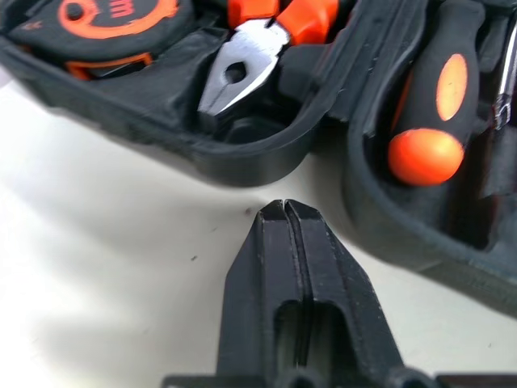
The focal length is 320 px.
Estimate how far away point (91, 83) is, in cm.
11.0
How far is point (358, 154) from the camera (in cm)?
9.2
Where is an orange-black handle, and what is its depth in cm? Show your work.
Position in the image: (435, 115)
Edges: (407, 81), (476, 103)
Span in the image = √((476 − 407)² + (103 − 81)²) = 72 px
Real span ≈ 2.3 cm
Depth = focal length × real span / span in the image = 320 × 2.3 / 72 = 10.2 cm
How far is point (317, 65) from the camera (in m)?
0.11
